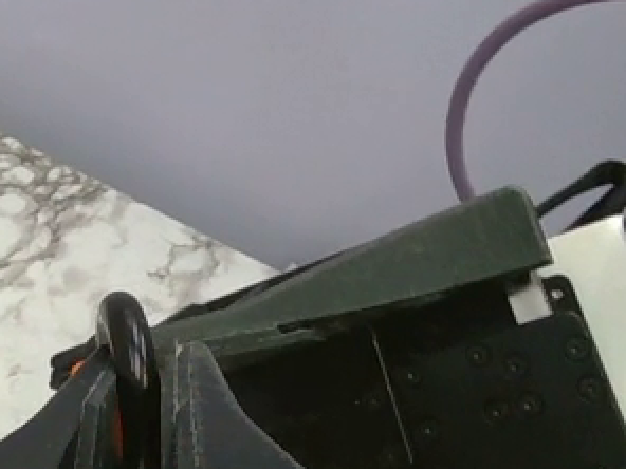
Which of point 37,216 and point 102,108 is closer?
point 37,216

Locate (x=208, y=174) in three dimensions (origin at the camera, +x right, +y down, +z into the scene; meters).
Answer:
(-0.099, -0.056, 0.777)

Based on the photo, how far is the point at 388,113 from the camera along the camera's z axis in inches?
28.77

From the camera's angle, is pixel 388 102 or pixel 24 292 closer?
pixel 24 292

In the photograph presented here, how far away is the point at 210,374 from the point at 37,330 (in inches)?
19.42

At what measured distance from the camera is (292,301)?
0.197 meters

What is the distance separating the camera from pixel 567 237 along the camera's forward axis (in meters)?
0.228

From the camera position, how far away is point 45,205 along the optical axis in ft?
2.239

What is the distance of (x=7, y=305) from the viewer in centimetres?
58.0

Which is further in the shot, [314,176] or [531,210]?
[314,176]

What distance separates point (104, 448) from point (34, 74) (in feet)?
2.274

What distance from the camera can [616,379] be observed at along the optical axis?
0.717ft

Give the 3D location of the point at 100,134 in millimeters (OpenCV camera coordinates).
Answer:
(-201, -95, 766)

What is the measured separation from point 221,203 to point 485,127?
0.247 meters

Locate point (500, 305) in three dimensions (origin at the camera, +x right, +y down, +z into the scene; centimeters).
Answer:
(4.7, 1.8, 22.2)

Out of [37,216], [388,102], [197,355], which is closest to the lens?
[197,355]

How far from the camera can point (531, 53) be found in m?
0.694

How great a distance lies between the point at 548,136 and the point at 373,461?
1.816 ft

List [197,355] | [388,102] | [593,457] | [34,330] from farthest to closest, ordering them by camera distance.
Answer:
[388,102]
[34,330]
[593,457]
[197,355]

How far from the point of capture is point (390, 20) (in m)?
0.689

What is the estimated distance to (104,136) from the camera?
2.517 feet

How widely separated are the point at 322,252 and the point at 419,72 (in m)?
0.199

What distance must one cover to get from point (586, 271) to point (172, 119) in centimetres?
57.5
